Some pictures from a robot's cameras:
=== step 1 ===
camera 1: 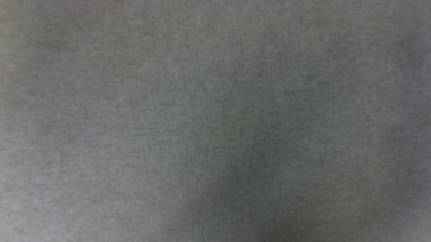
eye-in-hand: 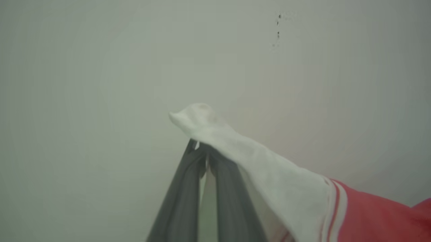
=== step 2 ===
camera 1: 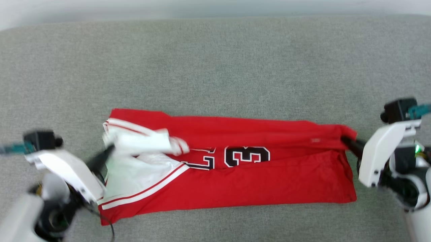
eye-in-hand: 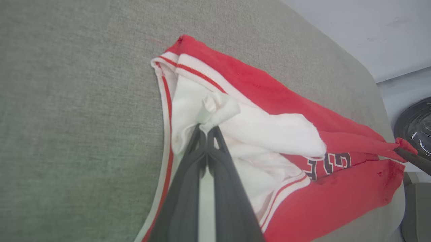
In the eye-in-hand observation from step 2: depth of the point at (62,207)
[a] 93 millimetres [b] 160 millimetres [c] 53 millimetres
a

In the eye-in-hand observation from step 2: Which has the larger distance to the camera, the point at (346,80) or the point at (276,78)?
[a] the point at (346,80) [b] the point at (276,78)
a

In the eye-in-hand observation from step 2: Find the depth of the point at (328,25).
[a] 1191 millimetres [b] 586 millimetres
b

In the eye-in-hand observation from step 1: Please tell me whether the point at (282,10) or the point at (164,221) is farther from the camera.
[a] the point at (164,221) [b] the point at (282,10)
b

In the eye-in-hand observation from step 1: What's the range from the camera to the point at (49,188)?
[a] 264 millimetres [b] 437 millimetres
a

